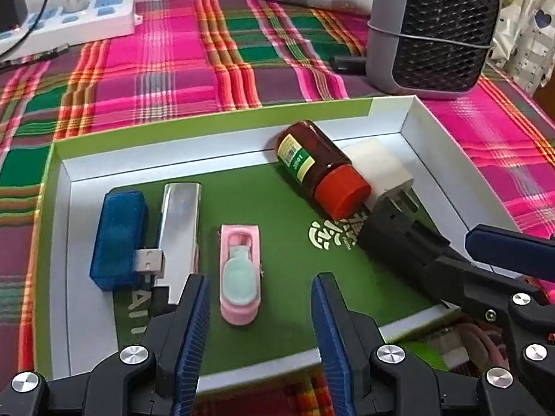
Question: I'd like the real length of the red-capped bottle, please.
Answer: 6.0 cm

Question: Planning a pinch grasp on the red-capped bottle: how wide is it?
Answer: 3.0 cm

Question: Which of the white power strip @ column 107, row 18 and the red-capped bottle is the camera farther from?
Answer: the white power strip

